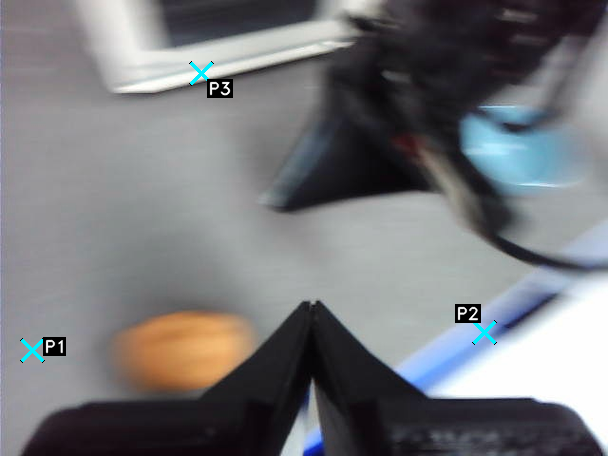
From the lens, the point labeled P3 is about 0.51 m away.
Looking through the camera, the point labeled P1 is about 0.37 m away.
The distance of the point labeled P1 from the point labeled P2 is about 0.41 m.
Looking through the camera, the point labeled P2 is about 0.43 m away.
